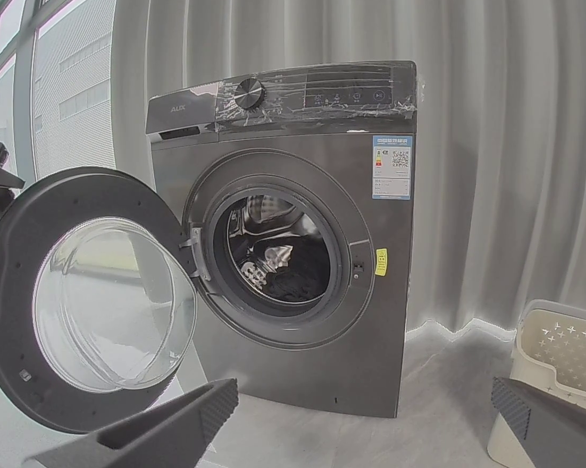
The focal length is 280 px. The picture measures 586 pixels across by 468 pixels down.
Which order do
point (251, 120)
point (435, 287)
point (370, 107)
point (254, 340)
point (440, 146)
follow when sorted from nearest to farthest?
point (370, 107) < point (251, 120) < point (254, 340) < point (440, 146) < point (435, 287)

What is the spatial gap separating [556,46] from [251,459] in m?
1.470

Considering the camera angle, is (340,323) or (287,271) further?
(287,271)

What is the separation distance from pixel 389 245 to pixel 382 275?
2.47 inches

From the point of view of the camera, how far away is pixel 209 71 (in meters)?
0.956

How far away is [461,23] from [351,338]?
3.200 feet

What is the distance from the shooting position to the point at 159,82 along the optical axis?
1.013 meters

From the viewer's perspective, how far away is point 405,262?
47.7 cm

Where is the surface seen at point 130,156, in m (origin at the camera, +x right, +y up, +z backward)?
(-0.737, 0.340, -1.177)

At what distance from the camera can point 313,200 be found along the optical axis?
0.518 metres

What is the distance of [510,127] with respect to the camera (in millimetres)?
682

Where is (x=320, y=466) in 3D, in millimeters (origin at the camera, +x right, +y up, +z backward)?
(34, -551, -537)

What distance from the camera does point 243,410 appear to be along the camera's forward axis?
0.738 metres

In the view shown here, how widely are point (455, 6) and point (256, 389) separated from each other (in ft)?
4.361

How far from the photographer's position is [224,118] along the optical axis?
52.0cm

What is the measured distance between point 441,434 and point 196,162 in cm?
87.8

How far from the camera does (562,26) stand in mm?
469

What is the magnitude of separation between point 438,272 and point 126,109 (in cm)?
146.3

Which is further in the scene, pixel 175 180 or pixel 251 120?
pixel 175 180

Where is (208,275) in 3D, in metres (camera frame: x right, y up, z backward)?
(-0.205, -0.097, -0.667)

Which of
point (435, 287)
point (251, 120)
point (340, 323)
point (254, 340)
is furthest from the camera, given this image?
point (435, 287)

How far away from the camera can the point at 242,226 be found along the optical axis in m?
0.674

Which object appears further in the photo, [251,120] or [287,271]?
[287,271]
